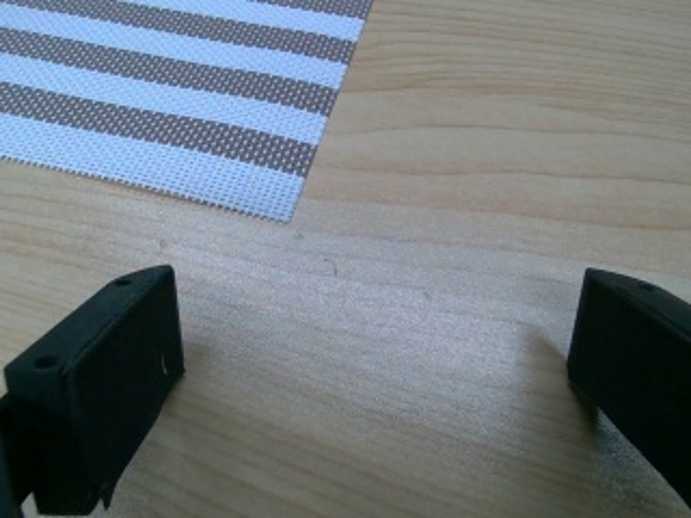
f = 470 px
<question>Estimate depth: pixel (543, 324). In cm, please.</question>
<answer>10.6</answer>
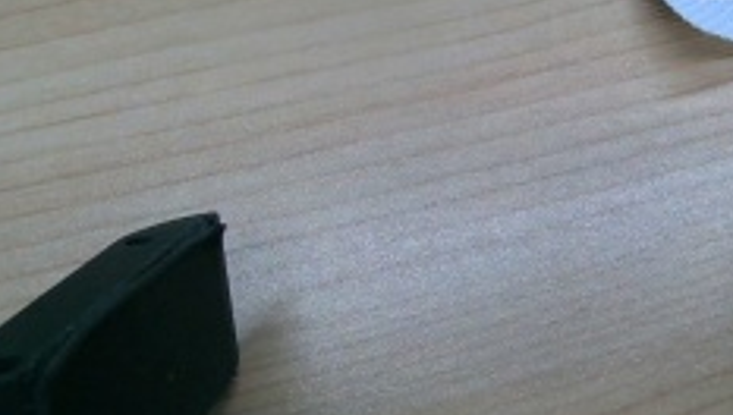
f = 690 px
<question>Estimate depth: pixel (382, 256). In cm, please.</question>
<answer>10.6</answer>
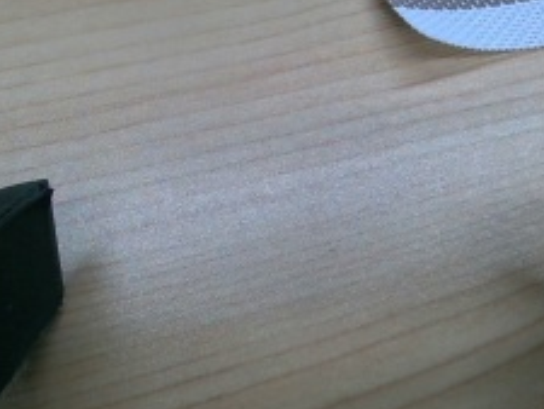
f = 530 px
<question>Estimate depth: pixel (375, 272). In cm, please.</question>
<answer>10.1</answer>
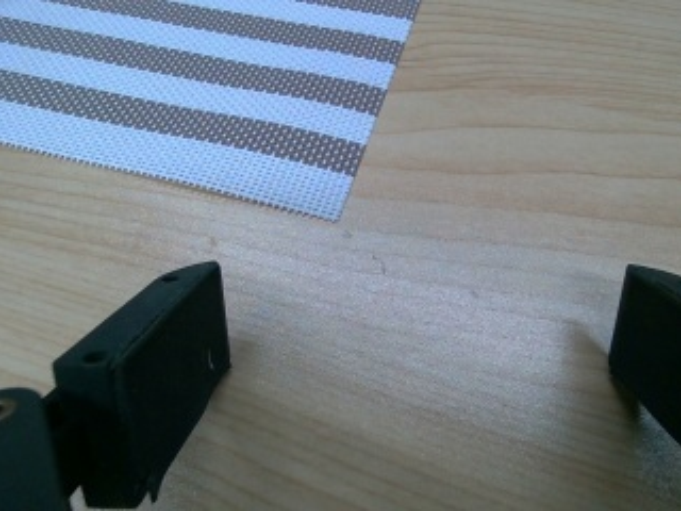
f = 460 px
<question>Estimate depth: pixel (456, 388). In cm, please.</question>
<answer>9.6</answer>
